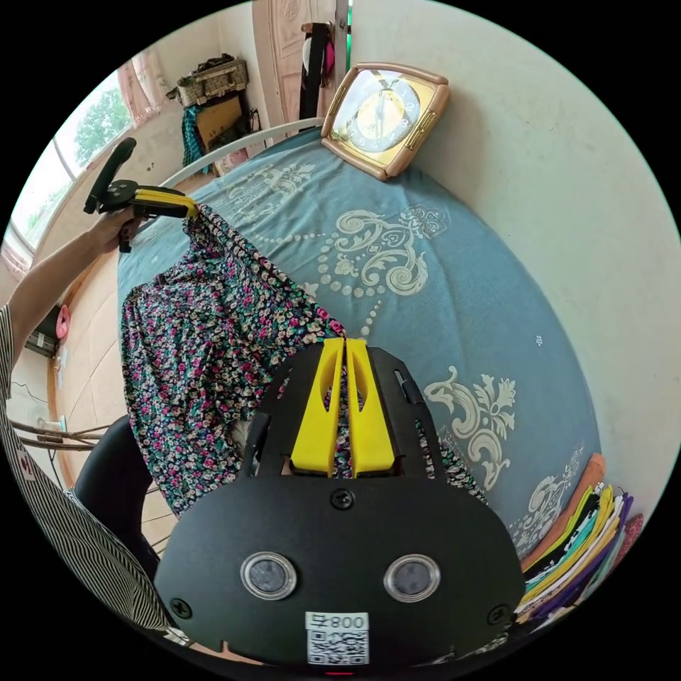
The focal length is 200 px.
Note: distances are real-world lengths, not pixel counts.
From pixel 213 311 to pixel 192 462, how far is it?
0.30m

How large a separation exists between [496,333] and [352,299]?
12.46 inches

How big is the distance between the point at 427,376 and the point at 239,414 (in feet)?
1.08

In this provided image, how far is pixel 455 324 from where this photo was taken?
1.161 feet

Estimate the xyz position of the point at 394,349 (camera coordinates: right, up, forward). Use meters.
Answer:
(0.092, -0.003, 0.343)

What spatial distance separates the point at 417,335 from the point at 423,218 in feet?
1.07

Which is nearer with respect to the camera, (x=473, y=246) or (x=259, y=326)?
(x=259, y=326)

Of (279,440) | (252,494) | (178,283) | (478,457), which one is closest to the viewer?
(252,494)

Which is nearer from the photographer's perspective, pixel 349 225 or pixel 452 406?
pixel 452 406

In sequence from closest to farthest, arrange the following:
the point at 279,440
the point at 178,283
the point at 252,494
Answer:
1. the point at 252,494
2. the point at 279,440
3. the point at 178,283

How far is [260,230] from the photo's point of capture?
0.41m

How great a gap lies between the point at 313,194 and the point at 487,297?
512mm

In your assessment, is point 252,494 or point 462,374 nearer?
point 252,494

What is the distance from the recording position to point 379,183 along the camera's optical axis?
18.19 inches

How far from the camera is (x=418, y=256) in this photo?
15.48 inches

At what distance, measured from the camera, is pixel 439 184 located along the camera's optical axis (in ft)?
1.55

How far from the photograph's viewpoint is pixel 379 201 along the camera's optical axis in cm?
43.9

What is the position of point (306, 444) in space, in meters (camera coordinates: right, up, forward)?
(-0.012, -0.034, 0.064)

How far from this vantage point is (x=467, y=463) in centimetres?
29.0

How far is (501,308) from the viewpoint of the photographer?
36.5 cm

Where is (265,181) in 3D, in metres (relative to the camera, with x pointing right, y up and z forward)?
(-0.241, 0.518, 0.470)

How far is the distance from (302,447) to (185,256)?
1.814 feet

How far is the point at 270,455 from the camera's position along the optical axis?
2.34 inches
